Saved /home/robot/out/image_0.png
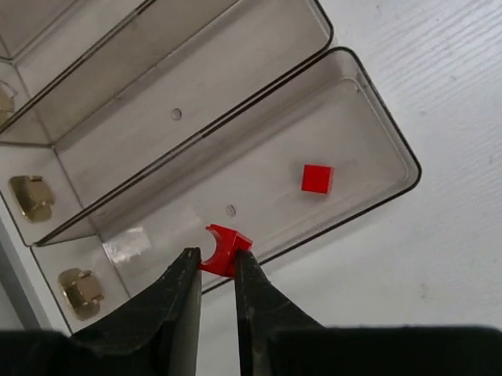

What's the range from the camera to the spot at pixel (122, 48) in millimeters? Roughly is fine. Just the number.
258
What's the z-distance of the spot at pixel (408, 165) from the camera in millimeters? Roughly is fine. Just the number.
247
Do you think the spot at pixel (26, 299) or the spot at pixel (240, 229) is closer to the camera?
spot at pixel (240, 229)
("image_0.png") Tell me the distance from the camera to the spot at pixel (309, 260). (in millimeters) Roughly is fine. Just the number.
267
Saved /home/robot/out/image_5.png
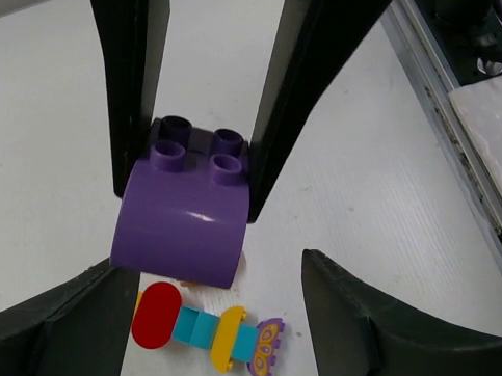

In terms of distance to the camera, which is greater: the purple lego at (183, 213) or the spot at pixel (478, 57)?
spot at pixel (478, 57)
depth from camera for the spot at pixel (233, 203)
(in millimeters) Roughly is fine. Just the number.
106
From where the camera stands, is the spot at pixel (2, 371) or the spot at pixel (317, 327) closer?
spot at pixel (2, 371)
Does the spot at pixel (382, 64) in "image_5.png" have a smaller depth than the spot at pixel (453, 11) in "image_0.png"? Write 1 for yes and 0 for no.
0
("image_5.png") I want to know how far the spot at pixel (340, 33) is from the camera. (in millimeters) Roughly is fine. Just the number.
90
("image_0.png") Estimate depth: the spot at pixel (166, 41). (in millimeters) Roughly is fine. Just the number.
284
